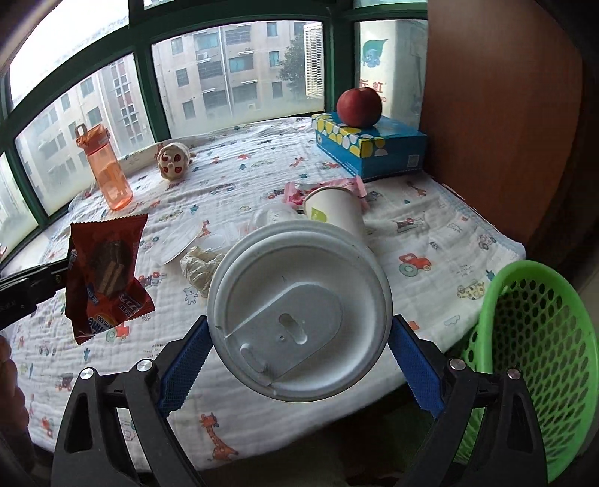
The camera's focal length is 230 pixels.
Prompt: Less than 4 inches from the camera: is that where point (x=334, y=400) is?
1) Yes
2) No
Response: 2)

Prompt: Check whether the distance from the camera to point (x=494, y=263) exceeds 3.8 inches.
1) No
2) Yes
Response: 2)

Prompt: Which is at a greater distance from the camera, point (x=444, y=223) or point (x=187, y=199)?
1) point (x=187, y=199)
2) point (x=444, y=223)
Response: 1)

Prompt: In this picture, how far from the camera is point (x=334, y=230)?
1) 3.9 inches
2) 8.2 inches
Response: 1)

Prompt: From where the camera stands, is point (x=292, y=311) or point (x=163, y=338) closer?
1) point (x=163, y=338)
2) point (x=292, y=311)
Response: 2)

